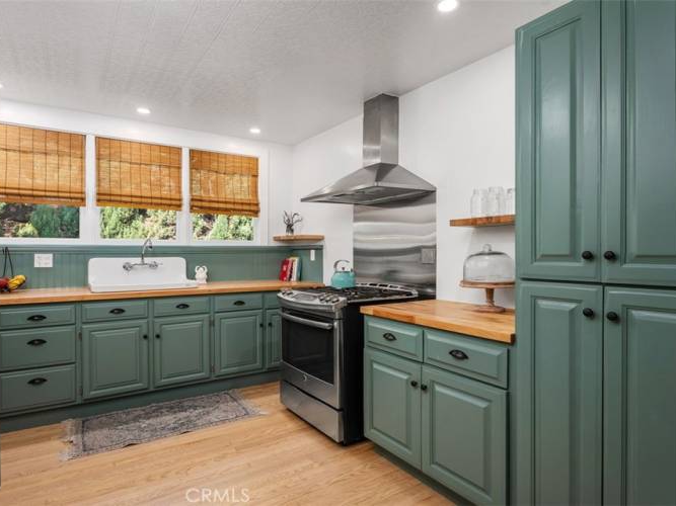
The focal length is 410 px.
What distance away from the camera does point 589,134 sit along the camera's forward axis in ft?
4.99

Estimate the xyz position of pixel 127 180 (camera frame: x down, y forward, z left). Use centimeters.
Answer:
(-67, 377, 197)

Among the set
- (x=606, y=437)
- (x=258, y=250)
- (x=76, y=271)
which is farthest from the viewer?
(x=258, y=250)

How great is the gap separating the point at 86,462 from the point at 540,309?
2655mm

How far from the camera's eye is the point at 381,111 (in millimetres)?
3278

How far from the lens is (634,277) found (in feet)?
4.60

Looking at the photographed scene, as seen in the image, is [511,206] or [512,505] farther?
[511,206]

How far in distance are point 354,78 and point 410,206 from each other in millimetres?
1031

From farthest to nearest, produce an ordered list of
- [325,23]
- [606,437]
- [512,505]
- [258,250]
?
[258,250]
[325,23]
[512,505]
[606,437]

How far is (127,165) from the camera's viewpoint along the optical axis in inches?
148

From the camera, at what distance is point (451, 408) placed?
6.66 ft

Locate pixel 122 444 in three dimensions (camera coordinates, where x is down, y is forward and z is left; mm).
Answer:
(1256, 2650, 1415)

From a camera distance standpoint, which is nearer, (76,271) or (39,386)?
(39,386)

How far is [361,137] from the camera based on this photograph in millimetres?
3692

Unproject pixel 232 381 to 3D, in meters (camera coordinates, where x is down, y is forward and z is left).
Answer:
(1.17, 3.73, 0.97)

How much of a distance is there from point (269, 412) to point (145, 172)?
2483 millimetres

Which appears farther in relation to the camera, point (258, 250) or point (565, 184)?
point (258, 250)

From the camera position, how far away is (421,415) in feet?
7.16

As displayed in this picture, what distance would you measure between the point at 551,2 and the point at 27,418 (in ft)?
13.7

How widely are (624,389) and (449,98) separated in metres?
2.15

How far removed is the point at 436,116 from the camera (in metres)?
3.01

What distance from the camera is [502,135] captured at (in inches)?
101

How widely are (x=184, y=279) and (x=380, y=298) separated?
2098 millimetres
